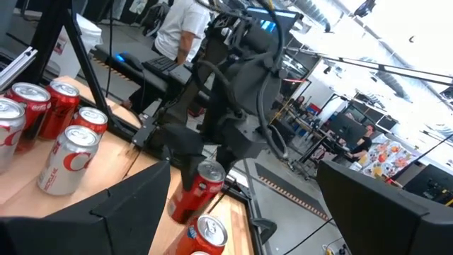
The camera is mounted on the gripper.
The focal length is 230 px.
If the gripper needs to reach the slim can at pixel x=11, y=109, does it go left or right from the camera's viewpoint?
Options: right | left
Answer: left
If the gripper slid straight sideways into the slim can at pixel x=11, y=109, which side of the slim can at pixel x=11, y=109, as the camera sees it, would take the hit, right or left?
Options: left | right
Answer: right
